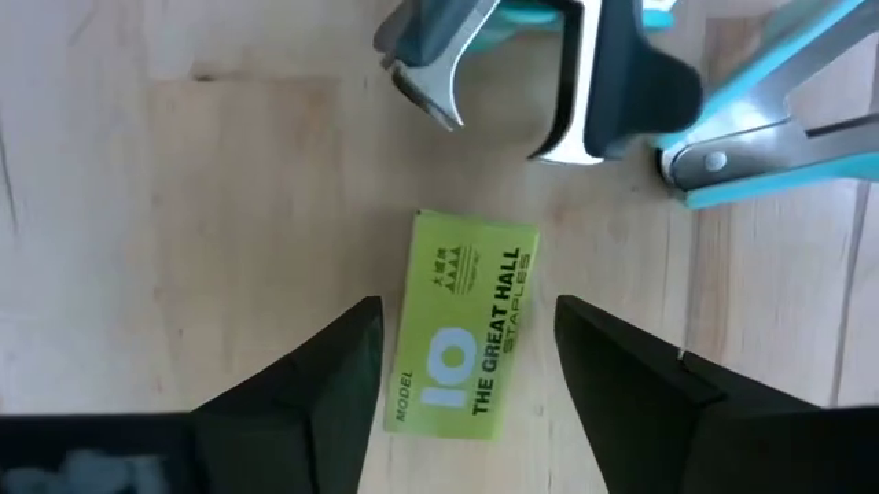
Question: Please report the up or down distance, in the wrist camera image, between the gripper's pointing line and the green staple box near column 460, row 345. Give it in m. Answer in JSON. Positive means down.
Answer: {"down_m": 0.001}

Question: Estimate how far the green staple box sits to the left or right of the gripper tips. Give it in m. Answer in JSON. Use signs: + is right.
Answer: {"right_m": -0.005}

